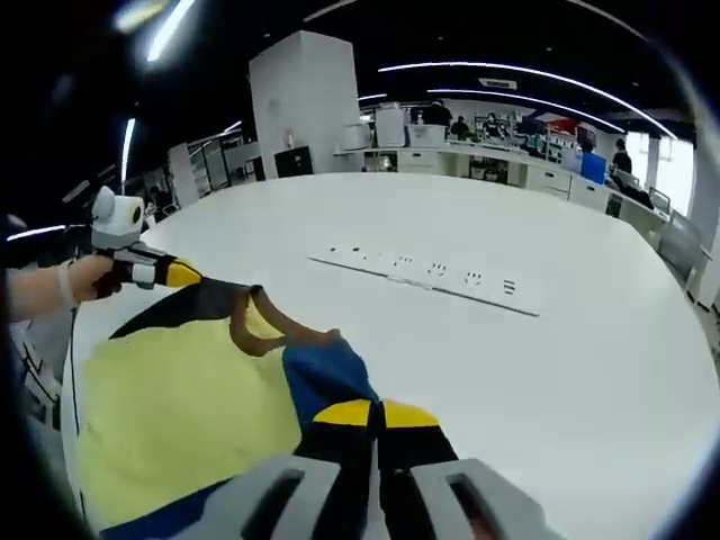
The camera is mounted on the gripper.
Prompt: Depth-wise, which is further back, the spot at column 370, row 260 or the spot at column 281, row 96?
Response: spot at column 281, row 96

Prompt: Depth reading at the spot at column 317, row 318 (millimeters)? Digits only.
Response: 210

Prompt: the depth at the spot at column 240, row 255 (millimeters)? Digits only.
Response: 339

